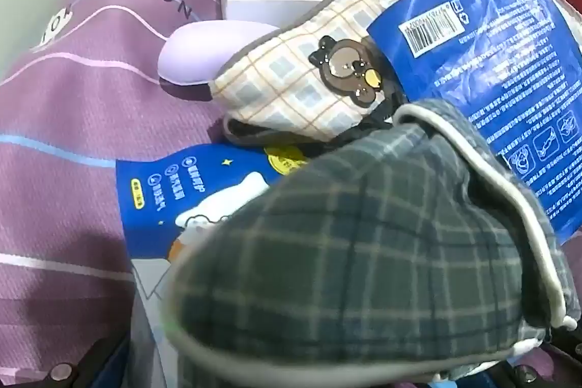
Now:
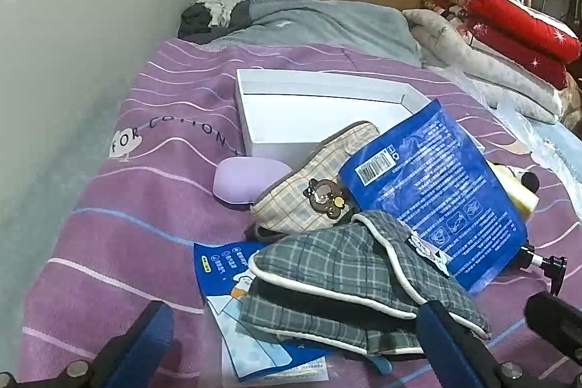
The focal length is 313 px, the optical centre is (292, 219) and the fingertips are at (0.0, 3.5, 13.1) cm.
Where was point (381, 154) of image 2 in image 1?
[442, 10]
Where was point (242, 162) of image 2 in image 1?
[209, 27]
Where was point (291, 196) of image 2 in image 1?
[286, 62]
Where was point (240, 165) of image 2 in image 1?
[205, 31]
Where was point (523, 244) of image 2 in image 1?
out of view
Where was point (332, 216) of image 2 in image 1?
[361, 101]
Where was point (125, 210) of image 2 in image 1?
[22, 130]
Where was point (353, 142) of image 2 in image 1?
out of view
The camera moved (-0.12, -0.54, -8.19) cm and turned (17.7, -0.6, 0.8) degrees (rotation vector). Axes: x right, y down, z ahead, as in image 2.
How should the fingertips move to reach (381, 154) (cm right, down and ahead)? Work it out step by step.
In image 1: (442, 10)
Lens distortion: too large to triangulate
Estimated depth ≈ 18.3 cm
Right of the camera ≈ 5.4 cm
Down from the camera ≈ -3.9 cm
Offset = (right, down, depth) - fingertips = (5.4, -3.9, 18.3) - (0.0, 3.5, 13.1) = (5.4, -7.4, 5.2) cm
Is that point where the fingertips would close? no
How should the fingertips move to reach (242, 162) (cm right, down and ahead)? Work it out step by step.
In image 1: (209, 27)
Lens distortion: too large to triangulate
Estimated depth ≈ 22.6 cm
Right of the camera = (x - centre x) × depth / focal length = (242 - 292) × 22.6 / 313 = -3.6 cm
Down from the camera = (y - centre y) × depth / focal length = (162 - 219) × 22.6 / 313 = -4.1 cm
Offset = (right, down, depth) - fingertips = (-3.6, -4.1, 22.6) - (0.0, 3.5, 13.1) = (-3.6, -7.6, 9.5) cm
Is that point where the fingertips would close? no
